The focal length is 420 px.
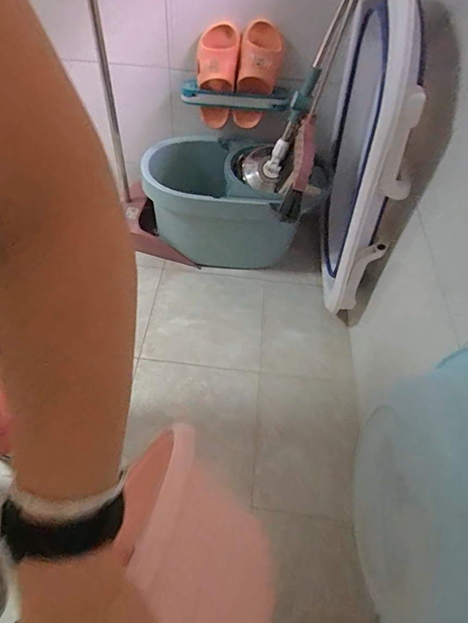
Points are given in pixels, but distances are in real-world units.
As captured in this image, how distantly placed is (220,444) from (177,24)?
3.287 ft

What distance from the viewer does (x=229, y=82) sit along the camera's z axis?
38.94 inches

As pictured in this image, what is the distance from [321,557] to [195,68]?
1.13 meters

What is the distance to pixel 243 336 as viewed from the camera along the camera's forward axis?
1.11 metres

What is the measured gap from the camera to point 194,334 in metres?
1.10

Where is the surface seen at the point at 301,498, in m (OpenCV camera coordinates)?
(0.138, 0.385, 0.900)

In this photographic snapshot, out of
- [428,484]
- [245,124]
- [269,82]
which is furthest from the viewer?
[245,124]

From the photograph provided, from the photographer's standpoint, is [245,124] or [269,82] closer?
[269,82]

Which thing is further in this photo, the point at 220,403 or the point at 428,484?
the point at 220,403

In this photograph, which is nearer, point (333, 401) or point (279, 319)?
point (333, 401)

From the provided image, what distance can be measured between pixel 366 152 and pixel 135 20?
664 millimetres

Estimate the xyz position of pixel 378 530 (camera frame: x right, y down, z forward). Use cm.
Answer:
(15.8, 23.9, 48.3)

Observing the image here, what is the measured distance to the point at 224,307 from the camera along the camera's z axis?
1.16m

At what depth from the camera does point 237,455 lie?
0.95 m

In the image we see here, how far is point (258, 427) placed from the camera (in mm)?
984

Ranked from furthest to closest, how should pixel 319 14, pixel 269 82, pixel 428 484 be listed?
pixel 269 82
pixel 319 14
pixel 428 484

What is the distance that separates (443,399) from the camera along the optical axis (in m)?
0.44

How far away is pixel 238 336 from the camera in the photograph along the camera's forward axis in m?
1.10

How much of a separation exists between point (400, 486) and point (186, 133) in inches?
39.50

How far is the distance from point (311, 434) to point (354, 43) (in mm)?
849

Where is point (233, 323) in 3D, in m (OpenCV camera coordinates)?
(-0.003, 0.030, 1.130)

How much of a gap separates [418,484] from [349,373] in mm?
620

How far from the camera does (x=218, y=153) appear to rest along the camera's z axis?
1165 millimetres
